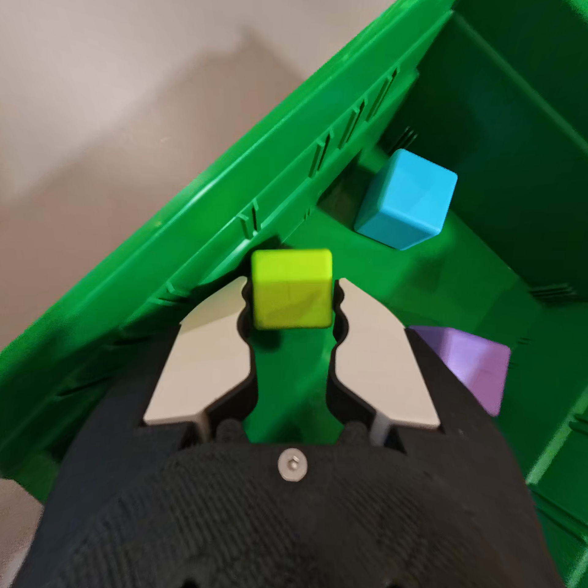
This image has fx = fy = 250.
Q1. From the point at (x=359, y=416), how far is the point at (x=59, y=98), in centimetres?
A1. 26.3

Q2. Could you estimate how far the point at (x=59, y=98) is from the camera, in centimetres?
A2. 16.8

Q3. distance camera the point at (x=359, y=416)
Measure in centimetres.
A3. 6.9

Q4. Which of these two is further from the camera: the point at (x=114, y=75), the point at (x=569, y=20)?
A4. point at (x=114, y=75)

Q5. distance the point at (x=539, y=233) and the point at (x=383, y=231)
Measure in centimetres.
A5. 10.2

Q6. Under 20cm from the camera, the point at (x=383, y=231)? Yes or no?
A6. yes

